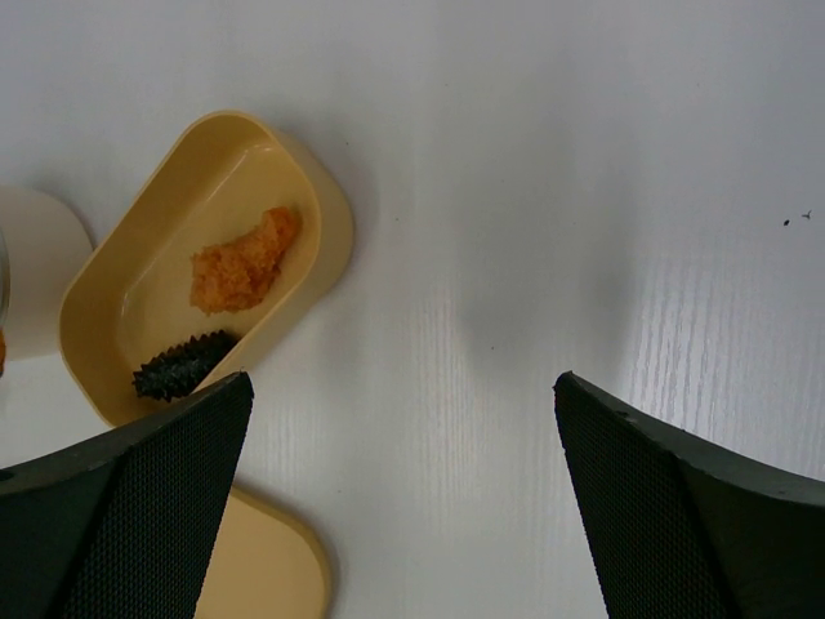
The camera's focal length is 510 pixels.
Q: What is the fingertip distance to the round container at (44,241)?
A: approx. 27.1 cm
